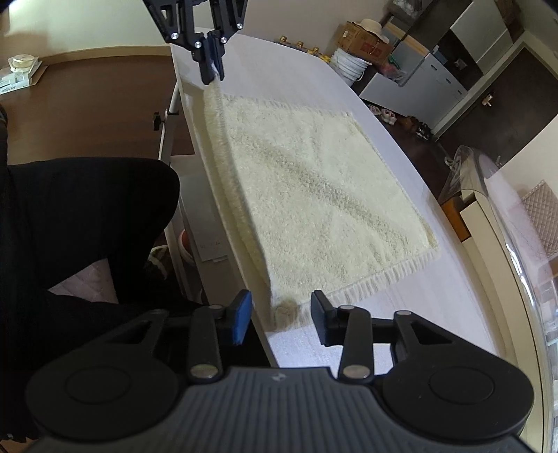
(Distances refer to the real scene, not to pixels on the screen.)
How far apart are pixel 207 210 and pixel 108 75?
4.820ft

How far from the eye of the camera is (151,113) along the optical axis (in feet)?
3.616

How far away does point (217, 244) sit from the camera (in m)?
0.477

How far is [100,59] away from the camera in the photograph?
1161mm

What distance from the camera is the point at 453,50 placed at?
1.857 metres

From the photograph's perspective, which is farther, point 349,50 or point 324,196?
point 349,50

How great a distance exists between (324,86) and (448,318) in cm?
46.4

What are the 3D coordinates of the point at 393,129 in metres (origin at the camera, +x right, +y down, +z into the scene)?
(1.176, -1.111, 2.337)

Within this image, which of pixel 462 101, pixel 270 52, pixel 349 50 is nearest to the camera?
pixel 270 52

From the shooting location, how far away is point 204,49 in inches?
8.43

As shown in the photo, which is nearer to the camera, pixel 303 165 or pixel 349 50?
pixel 303 165

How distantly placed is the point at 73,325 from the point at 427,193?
570 mm

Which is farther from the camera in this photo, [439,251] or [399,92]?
[399,92]

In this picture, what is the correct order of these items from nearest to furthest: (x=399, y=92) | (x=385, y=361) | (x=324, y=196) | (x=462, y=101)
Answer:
(x=385, y=361), (x=324, y=196), (x=399, y=92), (x=462, y=101)

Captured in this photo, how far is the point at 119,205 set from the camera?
1.062 ft

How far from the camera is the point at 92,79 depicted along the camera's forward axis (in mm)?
1052

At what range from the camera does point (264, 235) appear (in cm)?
21.0

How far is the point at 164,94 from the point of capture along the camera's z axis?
1.214 metres

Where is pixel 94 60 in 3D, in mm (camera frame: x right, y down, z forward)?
(-1314, -1248, 1136)

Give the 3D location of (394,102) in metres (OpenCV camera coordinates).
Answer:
(1.179, -1.384, 2.227)

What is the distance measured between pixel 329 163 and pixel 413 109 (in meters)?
2.903

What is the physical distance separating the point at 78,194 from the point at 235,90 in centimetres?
26.2

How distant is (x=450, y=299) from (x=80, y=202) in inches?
20.60
